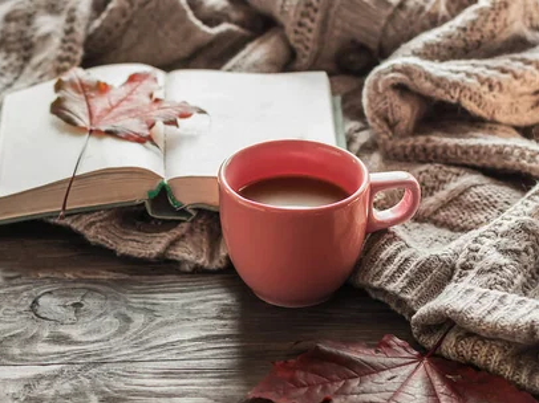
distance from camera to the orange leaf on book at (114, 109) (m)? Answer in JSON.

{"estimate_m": 1.054}

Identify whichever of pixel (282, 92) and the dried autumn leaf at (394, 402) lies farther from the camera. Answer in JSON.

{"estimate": "pixel (282, 92)"}

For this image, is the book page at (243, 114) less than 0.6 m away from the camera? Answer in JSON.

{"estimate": false}

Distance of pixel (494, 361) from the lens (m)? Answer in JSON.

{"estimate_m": 0.883}

